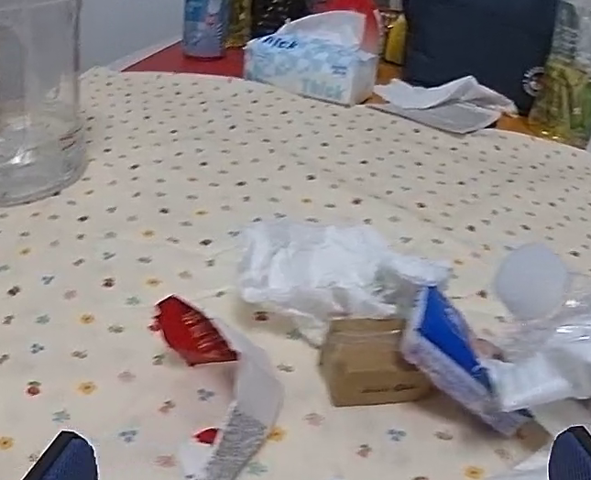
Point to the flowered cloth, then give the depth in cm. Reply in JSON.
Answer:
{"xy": [46, 332], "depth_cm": 26.9}

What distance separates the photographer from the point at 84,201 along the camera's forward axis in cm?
38.6

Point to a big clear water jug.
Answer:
[5,58]

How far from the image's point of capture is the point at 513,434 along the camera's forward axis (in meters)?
0.245

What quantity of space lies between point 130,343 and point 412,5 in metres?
0.647

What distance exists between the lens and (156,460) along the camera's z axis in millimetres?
214

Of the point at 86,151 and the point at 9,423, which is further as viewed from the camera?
the point at 86,151

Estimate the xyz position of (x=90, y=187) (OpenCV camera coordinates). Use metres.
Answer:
(-0.154, -0.041, 0.404)

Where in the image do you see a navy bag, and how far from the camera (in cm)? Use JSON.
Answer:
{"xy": [481, 35], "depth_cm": 69.2}

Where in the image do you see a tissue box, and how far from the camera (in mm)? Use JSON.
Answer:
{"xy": [311, 67], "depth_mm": 616}

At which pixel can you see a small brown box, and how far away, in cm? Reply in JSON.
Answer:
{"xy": [373, 365], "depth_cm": 24.1}

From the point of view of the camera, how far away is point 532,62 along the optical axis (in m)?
0.686

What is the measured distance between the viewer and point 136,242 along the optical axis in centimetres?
34.8

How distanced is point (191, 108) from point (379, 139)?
19.7 cm

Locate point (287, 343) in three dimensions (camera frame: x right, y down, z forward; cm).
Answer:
(-0.4, 5.3, 28.7)

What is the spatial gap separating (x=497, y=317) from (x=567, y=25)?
46.7cm

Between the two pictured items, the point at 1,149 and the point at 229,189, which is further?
the point at 229,189

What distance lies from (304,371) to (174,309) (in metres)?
0.074

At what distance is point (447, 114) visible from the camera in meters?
0.663

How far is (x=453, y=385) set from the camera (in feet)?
0.752

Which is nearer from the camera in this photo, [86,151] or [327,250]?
[327,250]

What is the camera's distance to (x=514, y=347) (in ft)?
0.781

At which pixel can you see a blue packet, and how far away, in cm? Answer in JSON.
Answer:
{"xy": [449, 346], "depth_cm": 22.9}
